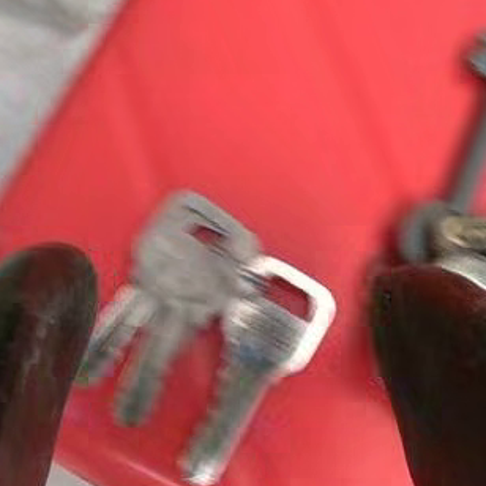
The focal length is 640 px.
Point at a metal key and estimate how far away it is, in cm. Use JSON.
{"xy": [272, 344], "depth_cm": 13.0}
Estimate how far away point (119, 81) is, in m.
0.145
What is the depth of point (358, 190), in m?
0.140
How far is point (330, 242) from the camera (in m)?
0.137
